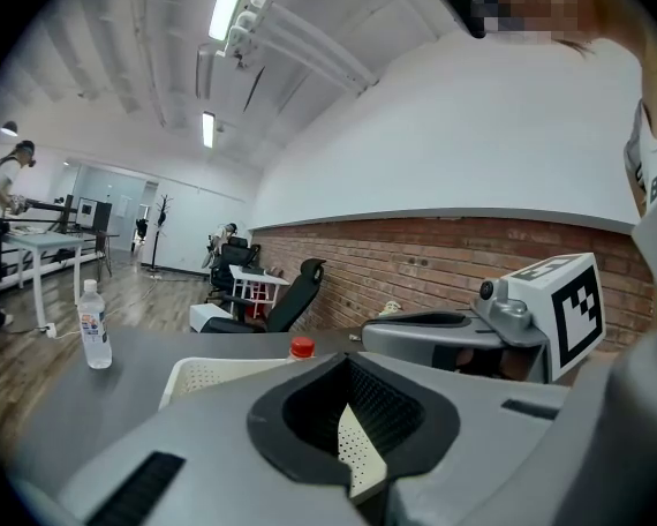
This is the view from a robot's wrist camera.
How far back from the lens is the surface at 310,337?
73.2 centimetres
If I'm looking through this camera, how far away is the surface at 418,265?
81.8 centimetres
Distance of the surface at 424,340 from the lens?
10.5 centimetres
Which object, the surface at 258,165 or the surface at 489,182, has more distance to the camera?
the surface at 258,165
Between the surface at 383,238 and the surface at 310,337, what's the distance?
70.6 centimetres
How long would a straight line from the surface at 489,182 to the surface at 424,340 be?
75.9 centimetres
